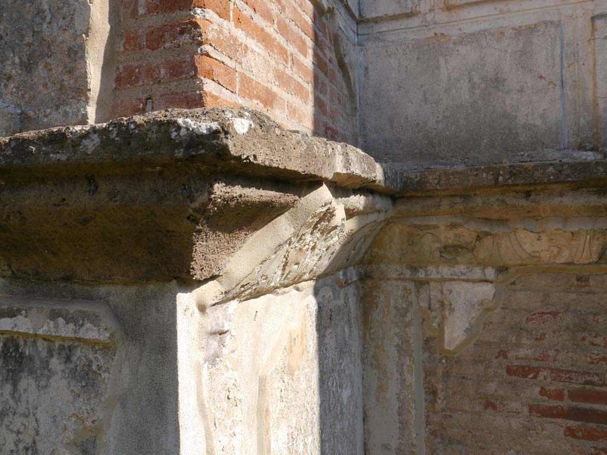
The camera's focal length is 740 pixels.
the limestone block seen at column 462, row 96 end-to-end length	2.2 feet
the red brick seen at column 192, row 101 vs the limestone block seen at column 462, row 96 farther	the limestone block
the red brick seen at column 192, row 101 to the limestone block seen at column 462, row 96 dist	4.0 feet
